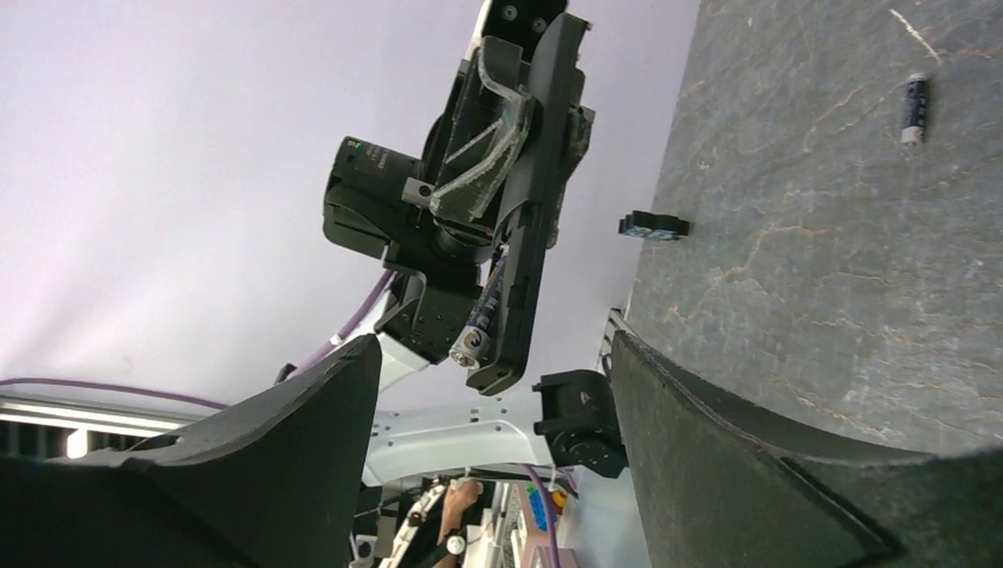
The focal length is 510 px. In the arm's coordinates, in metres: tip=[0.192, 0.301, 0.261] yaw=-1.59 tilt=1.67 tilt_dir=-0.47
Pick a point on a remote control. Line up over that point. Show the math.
Remote control: at (529, 231)
Spot straight below the gripper: (494, 344)
Gap right in the image ≈ 0.029 m
Gap up in the image ≈ 0.022 m
Image right, in the arm's axes = (cos(yaw), sin(yaw)) = (cos(-1.59), sin(-1.59)) = (-0.019, -1.000)
Image up, in the arm's axes = (-sin(yaw), cos(yaw)) = (1.000, -0.019)
Move = gap right * image right + gap up * image up = 0.029 * (-0.019, -1.000) + 0.022 * (1.000, -0.019) = (0.021, -0.029) m
Target = tip + move = (0.192, 0.301) + (0.021, -0.029) = (0.213, 0.272) m
Distance to move = sqrt(0.021^2 + (-0.029)^2) = 0.036 m
Lined up before moving (within 0.02 m)? 0.036 >= 0.02, so no
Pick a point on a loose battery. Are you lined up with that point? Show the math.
Loose battery: at (912, 108)
Spot straight below the gripper: (494, 344)
Gap right in the image ≈ 0.100 m
Gap up in the image ≈ 0.190 m
Image right, in the arm's axes = (cos(yaw), sin(yaw)) = (cos(-1.59), sin(-1.59)) = (-0.019, -1.000)
Image up, in the arm's axes = (-sin(yaw), cos(yaw)) = (1.000, -0.019)
Move = gap right * image right + gap up * image up = 0.100 * (-0.019, -1.000) + 0.190 * (1.000, -0.019) = (0.188, -0.104) m
Target = tip + move = (0.192, 0.301) + (0.188, -0.104) = (0.380, 0.197) m
Distance to move = sqrt(0.188^2 + (-0.104)^2) = 0.215 m
Lined up (within 0.02 m)? 0.215 >= 0.02, so no
